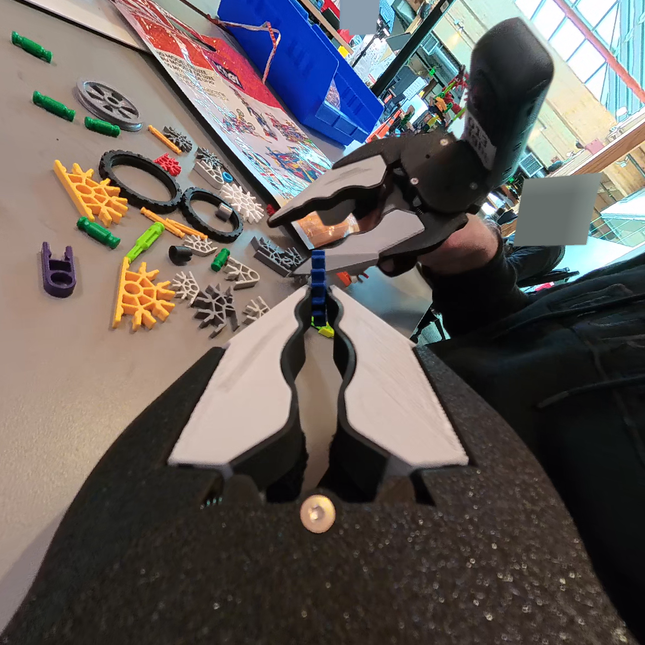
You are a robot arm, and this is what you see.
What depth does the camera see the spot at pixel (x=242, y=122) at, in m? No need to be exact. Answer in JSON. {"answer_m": 0.33}
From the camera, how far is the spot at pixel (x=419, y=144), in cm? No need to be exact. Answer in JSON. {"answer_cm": 23}
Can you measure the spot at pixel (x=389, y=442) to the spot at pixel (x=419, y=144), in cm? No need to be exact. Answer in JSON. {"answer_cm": 24}
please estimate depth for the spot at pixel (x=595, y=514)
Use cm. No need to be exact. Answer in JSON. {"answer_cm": 16}
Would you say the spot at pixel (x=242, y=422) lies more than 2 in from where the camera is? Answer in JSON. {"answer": true}
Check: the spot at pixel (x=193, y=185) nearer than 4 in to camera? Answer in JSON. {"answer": false}
